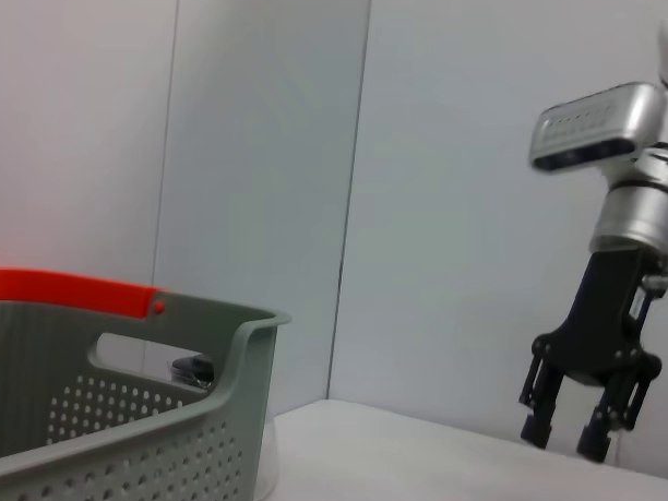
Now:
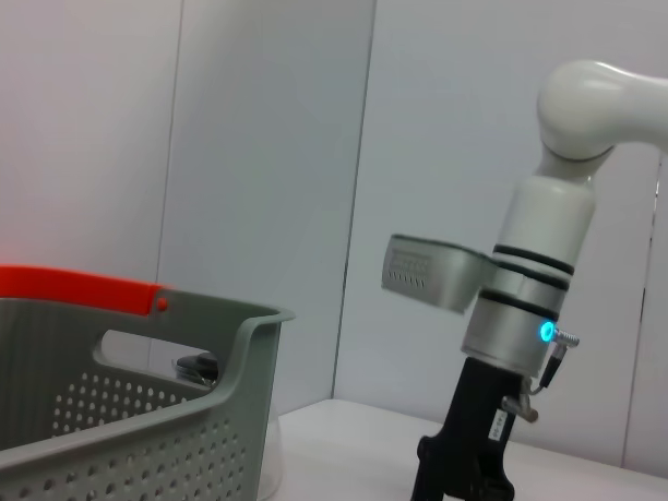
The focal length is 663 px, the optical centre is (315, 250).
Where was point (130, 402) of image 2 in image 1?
[126, 405]
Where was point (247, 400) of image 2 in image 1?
[243, 403]
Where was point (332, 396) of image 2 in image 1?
[327, 397]
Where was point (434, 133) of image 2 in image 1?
[429, 134]
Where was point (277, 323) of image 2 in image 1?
[273, 327]
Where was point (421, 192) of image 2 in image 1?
[416, 193]
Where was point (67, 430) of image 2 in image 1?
[62, 433]
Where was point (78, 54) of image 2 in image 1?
[73, 56]
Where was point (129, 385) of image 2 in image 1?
[124, 388]
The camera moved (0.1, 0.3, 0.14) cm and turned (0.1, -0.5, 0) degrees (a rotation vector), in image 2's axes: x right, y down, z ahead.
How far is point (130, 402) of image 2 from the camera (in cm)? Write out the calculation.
In image 1: (126, 405)
Lens distortion: small
With the camera's turn undone = (126, 405) rotated by (-0.1, 0.5, 0) degrees = (132, 406)
Disparity in y = 406 - 402 = 4 px, too small to triangulate
Depth by eye ~ 48.0 cm
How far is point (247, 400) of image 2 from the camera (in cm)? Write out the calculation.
In image 1: (243, 403)
Lens distortion: small
With the camera's turn undone = (243, 403) rotated by (-0.1, 0.5, 0) degrees = (249, 404)
Disparity in y = 404 - 400 = 4 px, too small to triangulate
Depth by eye ~ 36.2 cm
